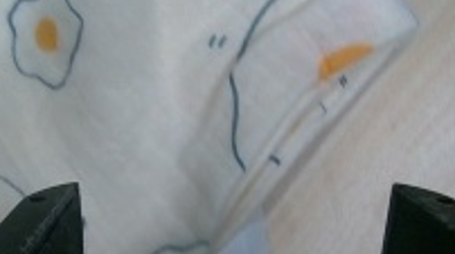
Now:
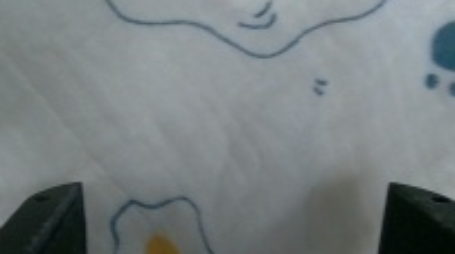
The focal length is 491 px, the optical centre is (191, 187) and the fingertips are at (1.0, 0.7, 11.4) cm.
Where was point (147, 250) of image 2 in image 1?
[36, 33]
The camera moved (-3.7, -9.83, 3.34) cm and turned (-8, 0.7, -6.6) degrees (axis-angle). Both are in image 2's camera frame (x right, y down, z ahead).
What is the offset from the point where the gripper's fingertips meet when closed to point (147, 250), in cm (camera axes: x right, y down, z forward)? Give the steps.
Same point in image 1: (36, 33)
Lens distortion: small
With the camera's turn undone = (36, 33) rotated by (8, -0.7, 6.6) degrees = (44, -66)
Parallax in y = -66 - 250 = -316 px
Pixels from centre = -66 - 187 = -253 px
Depth = (focal length * move down - pixels from centre * move ahead) / parallax = (491 * (-9.83) - (-253) * 3.34) / (-316) = (-4826.53 - (-845.02)) / (-316) = -3981.51 / (-316) = 12.6 cm
Right of the camera = (x - centre x) * depth / focal length = (147 - 191) * 12.6 / 491 = -1.1 cm
Down from the camera = (y - centre y) * depth / focal length = (250 - 187) * 12.6 / 491 = 1.6 cm
Offset = (right, down, depth) - fingertips = (-1.1, 1.6, 12.6) - (1.0, 0.7, 11.4) = (-2.1, 0.9, 1.2) cm
Between the fingers? maybe
